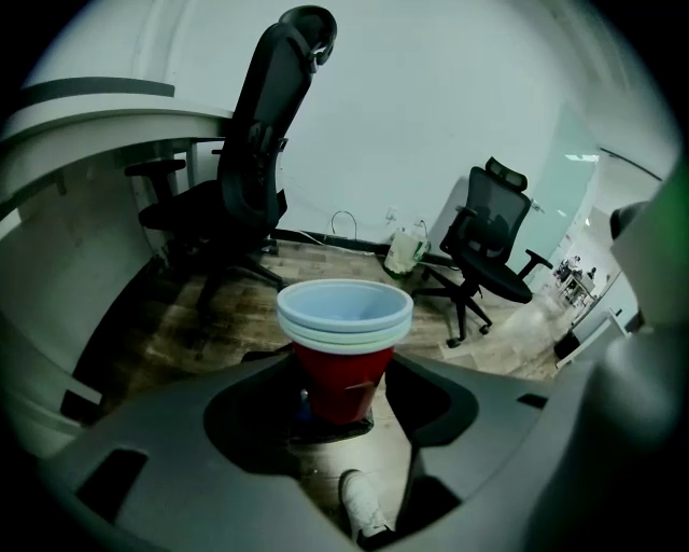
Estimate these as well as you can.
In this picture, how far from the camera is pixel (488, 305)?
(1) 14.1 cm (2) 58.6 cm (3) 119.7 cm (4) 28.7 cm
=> 3
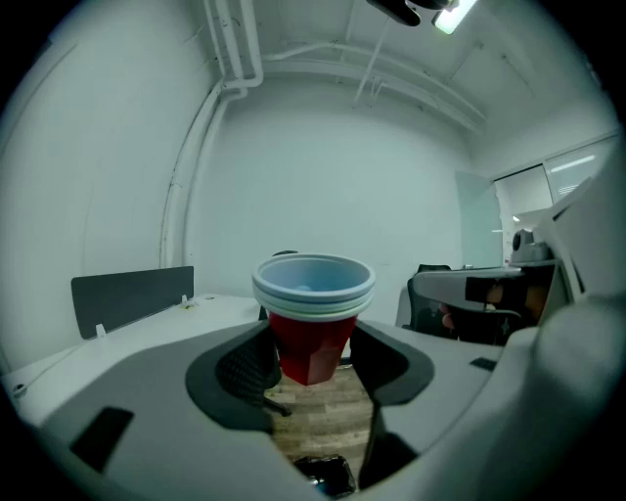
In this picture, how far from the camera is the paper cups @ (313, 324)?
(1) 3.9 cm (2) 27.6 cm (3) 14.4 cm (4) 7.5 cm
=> 4
